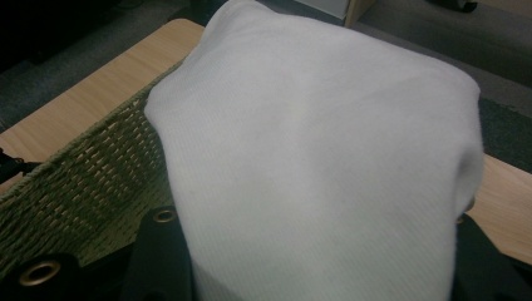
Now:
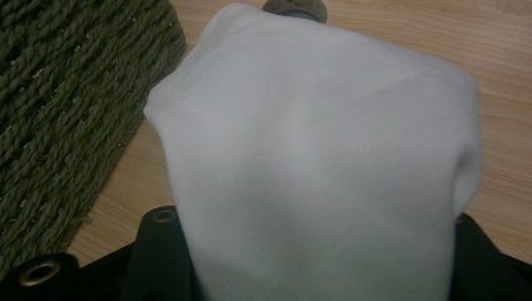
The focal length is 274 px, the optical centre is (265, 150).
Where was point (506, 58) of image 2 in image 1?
out of view
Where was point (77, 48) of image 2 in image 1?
hidden
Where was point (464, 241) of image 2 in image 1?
on the gripper
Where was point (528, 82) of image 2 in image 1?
out of view
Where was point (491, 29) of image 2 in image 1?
out of view
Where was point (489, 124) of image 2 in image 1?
out of view
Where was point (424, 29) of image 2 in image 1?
out of view
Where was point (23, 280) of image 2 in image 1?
on the gripper
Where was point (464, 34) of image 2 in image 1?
out of view
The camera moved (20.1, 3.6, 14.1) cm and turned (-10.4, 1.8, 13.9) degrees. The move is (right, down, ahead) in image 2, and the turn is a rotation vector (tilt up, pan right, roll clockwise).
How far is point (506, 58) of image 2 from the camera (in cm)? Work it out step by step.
Same point in image 1: out of view, so can't triangulate
Depth by eye ≈ 17.5 cm
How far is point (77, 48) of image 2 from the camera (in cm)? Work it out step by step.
Same point in image 1: hidden, so can't triangulate
Depth by eye ≈ 12.3 cm
